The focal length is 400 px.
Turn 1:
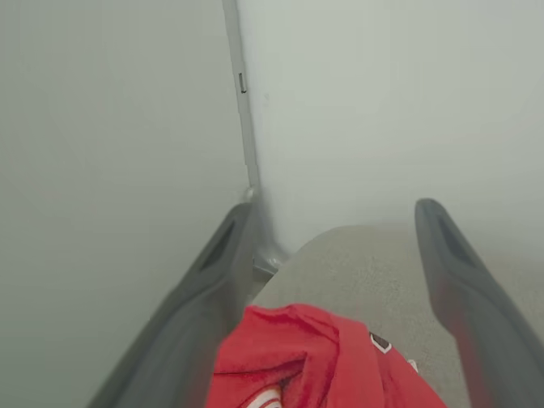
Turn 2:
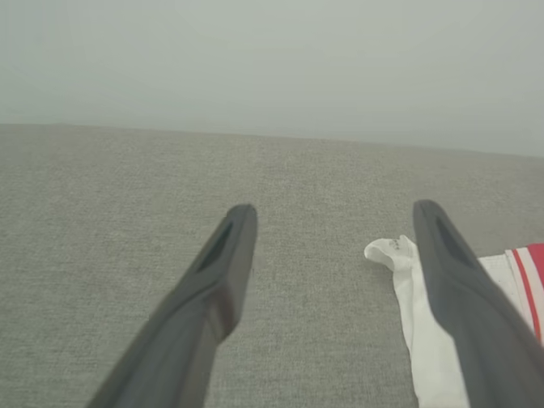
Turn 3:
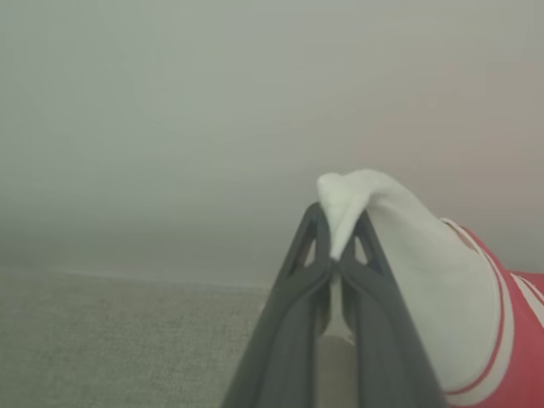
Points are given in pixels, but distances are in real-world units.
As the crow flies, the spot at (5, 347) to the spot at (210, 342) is 0.097m.
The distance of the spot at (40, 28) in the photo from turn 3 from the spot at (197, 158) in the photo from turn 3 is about 0.154m.
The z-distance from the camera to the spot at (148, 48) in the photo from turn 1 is 0.578m.
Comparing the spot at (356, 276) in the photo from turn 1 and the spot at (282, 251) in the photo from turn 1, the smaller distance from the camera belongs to the spot at (356, 276) in the photo from turn 1.
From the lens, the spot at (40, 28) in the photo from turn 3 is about 0.334m away.
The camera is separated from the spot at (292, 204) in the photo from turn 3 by 0.407m.
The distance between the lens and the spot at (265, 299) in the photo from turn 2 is 0.260m.
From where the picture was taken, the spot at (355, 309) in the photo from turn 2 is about 0.252m away.
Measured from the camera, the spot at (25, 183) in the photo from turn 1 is 0.512m away.
